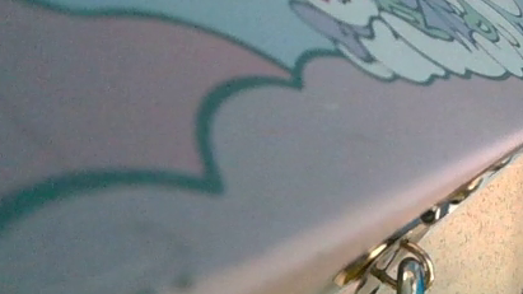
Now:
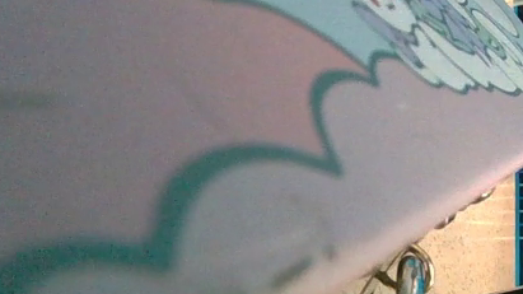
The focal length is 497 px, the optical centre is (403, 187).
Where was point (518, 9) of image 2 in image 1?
out of view
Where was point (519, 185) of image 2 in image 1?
out of view
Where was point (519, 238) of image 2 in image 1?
out of view
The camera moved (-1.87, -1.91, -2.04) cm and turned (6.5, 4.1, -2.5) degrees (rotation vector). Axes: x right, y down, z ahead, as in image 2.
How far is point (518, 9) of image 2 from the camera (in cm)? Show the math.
In image 1: out of view, so can't triangulate
Depth ≈ 73.3 cm
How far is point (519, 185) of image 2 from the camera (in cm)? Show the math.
In image 1: out of view, so can't triangulate
Depth ≈ 69.5 cm
